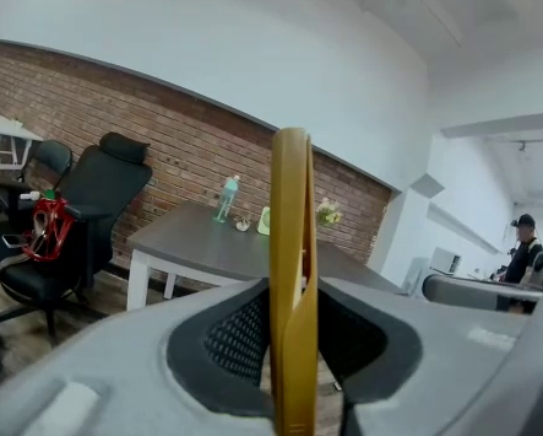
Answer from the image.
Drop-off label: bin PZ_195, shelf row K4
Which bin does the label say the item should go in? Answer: The item should go in bin PZ_195.
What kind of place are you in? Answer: An office-like room
The spot at 292,294 — depth? Tell me briefly. Answer: It's 84 millimeters away.
What's the distance to pixel 444,63 from the camera position? Tell me briefly. Answer: Depth: 1121 millimeters.
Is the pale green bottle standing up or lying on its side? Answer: The bottle is standing upright.
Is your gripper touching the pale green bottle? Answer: No, the bottle is away from your gripper, on the grey-topped table.
